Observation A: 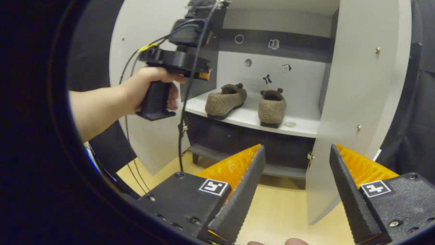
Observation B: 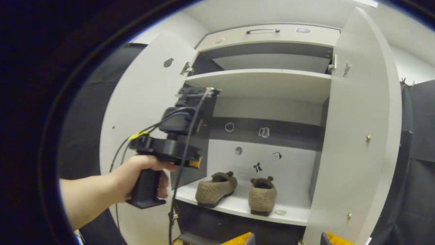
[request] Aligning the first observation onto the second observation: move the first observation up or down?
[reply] Down.
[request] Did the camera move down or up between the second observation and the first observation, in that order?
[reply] Down.
